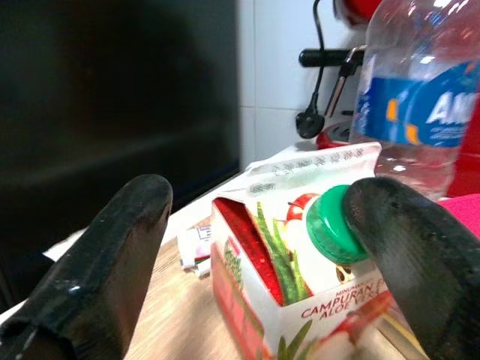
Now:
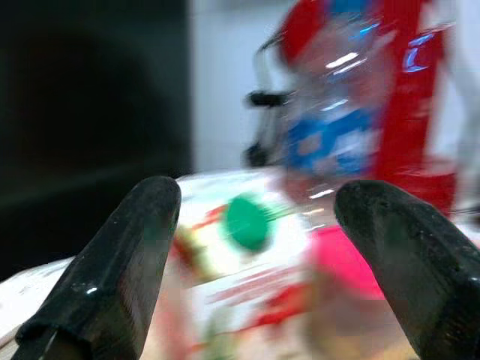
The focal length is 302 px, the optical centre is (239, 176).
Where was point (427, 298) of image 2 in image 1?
on the gripper
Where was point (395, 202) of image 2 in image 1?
on the gripper
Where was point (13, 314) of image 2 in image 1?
hidden
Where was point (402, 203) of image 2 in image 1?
on the gripper
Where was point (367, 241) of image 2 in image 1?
on the gripper
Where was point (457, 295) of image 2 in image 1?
on the gripper
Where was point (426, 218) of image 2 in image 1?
on the gripper
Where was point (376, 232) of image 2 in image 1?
on the gripper
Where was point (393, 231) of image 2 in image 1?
on the gripper
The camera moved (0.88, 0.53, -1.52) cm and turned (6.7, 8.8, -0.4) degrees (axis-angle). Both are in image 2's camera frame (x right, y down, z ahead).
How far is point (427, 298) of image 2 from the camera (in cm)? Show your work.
In image 1: it moves with the camera, so can't triangulate
Estimated depth ≈ 6.4 cm
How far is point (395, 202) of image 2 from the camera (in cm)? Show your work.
In image 1: it moves with the camera, so can't triangulate
Estimated depth ≈ 7.5 cm
